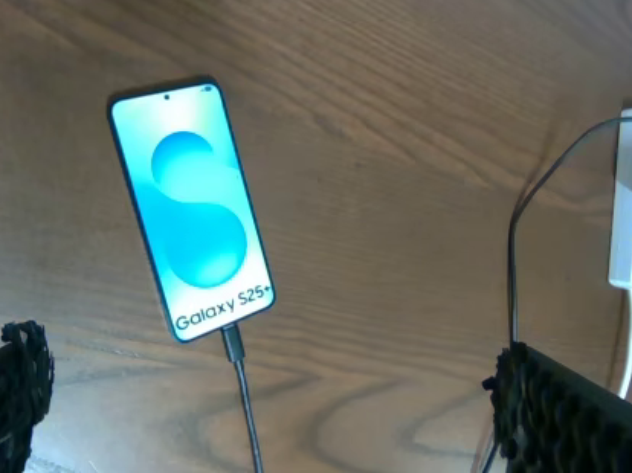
(1) Is the phone wider than 10 cm in width?
Solution: No.
(2) For the phone to end up horizontally centred in the image, which way sideways does it need to move?
Solution: Right.
